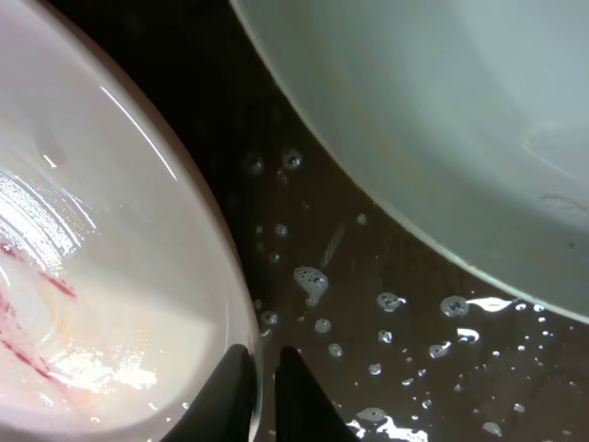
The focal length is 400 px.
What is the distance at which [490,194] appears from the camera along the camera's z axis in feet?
0.25

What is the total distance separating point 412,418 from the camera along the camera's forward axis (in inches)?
4.61

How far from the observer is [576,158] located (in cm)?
7.6

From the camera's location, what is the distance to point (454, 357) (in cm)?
10.5

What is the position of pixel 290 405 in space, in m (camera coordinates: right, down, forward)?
(-0.001, 0.030, 0.066)

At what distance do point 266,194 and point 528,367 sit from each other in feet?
0.26

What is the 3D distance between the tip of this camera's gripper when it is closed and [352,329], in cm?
2.6

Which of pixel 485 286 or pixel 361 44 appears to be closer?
pixel 361 44

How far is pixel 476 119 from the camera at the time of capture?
7.3cm

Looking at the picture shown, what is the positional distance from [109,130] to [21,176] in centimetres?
2.8

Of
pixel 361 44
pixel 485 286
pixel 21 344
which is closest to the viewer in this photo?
pixel 361 44

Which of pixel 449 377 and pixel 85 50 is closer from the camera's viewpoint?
pixel 85 50

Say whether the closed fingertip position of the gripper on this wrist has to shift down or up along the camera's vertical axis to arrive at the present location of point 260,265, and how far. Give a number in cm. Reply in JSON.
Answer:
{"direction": "up", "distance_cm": 2.3}

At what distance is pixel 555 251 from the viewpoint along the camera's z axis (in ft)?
0.25

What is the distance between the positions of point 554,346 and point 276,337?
2.64 inches

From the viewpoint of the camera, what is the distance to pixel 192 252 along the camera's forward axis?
93 mm

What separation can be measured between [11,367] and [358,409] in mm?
112

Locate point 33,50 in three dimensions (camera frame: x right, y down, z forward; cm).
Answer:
(-5.2, -3.4, 7.4)

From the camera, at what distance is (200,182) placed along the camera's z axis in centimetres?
8.7

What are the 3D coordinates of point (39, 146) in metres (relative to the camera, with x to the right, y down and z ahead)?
(-0.057, -0.017, 0.085)

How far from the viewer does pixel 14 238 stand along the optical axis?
9.9 cm

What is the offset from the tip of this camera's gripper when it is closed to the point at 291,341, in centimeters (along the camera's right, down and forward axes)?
(0.7, -0.2, 1.4)

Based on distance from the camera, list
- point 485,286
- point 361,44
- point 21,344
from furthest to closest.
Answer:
point 21,344, point 485,286, point 361,44

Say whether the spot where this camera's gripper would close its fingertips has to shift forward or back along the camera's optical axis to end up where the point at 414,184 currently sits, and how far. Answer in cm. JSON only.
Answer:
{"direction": "back", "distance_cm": 2.6}

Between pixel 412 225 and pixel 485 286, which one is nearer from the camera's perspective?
pixel 412 225

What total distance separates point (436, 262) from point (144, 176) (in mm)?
68
